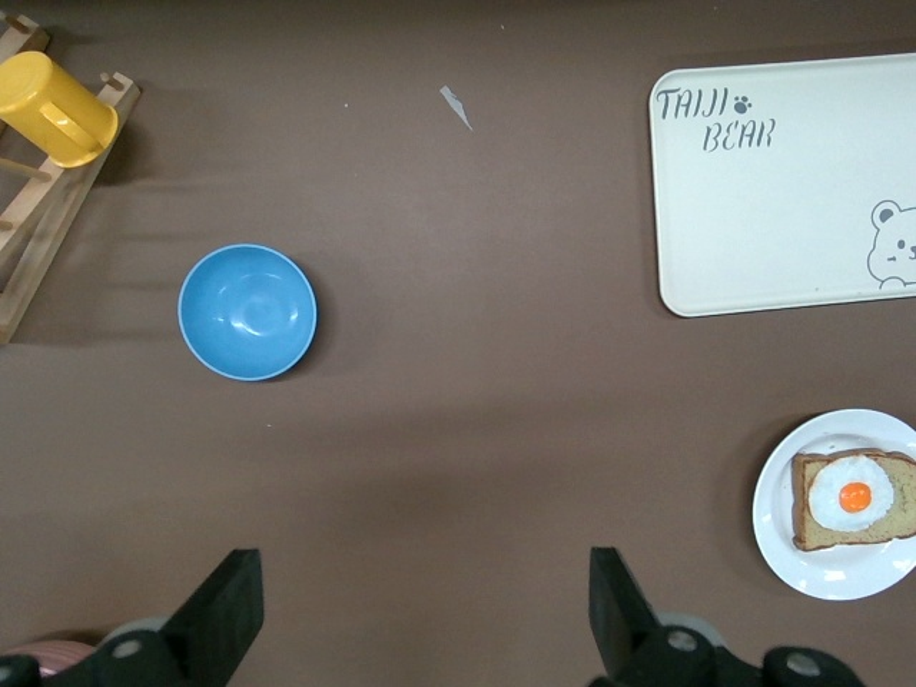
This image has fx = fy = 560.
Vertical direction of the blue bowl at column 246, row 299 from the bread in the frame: up
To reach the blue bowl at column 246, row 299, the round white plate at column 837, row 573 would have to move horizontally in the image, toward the left.
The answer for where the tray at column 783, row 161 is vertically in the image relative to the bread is up.
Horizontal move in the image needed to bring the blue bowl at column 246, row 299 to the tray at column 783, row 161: right.
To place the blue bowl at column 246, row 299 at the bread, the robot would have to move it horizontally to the right in the image.
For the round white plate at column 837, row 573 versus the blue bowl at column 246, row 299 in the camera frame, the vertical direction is down.
